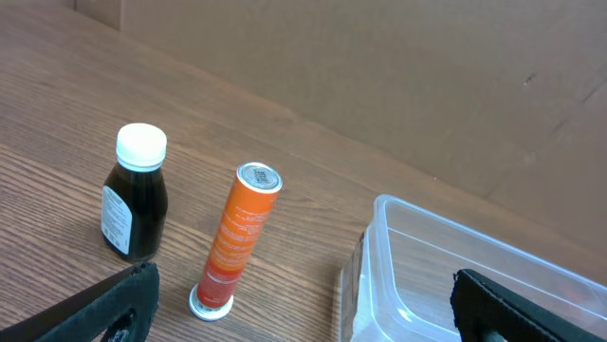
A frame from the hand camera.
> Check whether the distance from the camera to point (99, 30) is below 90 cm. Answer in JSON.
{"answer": true}
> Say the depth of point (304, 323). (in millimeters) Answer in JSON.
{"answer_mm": 269}
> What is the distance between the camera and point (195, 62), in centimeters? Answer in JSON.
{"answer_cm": 60.2}
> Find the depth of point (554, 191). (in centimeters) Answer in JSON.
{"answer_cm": 60.2}
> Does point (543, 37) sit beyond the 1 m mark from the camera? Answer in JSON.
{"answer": false}
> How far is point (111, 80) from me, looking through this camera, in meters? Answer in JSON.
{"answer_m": 0.454}
